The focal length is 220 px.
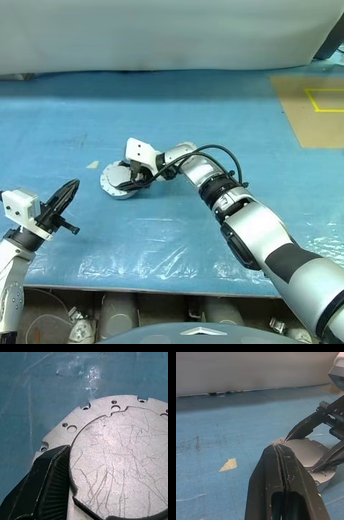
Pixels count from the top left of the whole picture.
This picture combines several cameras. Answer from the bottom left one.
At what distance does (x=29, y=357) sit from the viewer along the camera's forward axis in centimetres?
20.5

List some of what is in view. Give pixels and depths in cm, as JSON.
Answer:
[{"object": "lid", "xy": [129, 464], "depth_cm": 9.1}]

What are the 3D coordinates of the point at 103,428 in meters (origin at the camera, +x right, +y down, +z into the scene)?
(0.010, -0.004, 0.103)

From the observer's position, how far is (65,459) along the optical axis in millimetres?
94

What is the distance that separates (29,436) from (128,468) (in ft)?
0.291

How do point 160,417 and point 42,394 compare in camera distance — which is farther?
point 42,394

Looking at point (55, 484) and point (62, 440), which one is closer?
point (55, 484)

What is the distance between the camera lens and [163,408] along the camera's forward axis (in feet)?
0.380

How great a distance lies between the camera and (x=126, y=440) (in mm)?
98

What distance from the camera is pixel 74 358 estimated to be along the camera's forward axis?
203mm

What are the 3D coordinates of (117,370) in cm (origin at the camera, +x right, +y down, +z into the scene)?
(3.1, -6.0, 19.4)

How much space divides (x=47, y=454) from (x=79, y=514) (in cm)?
2.8

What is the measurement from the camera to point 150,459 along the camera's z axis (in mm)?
91

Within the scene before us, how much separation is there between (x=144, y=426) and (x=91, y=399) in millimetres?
80

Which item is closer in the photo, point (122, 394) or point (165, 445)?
point (165, 445)

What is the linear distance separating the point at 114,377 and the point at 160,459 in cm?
11.6

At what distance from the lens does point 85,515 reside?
0.084 meters

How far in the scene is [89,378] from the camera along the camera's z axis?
18.8 centimetres
